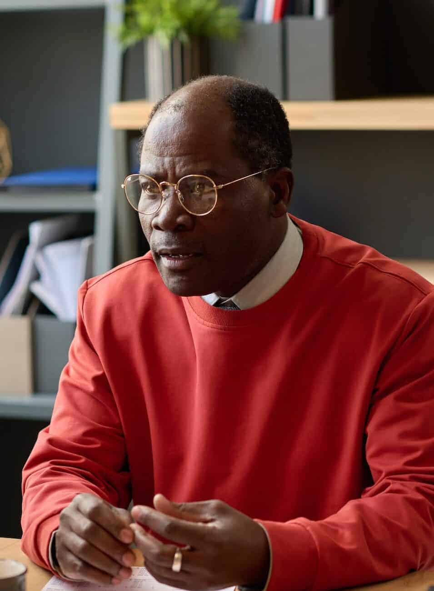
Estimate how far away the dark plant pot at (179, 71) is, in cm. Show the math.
Endpoints: (155, 37), (155, 102)
True size ≈ 15.6 cm
Size in pixels = 102 - 37 = 65 px
Focal length ≈ 1620 px
Depth = focal length · true size / size in pixels = 1620 · 15.6 / 65 = 388.8 cm
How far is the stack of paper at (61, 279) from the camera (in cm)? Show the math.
Endpoints: (87, 236), (70, 322)
True size ≈ 23.0 cm
Size in pixels = √((87 - 70)² + (322 - 236)²) = 88 px
Depth = focal length · true size / size in pixels = 1620 · 23.0 / 88 = 423.4 cm
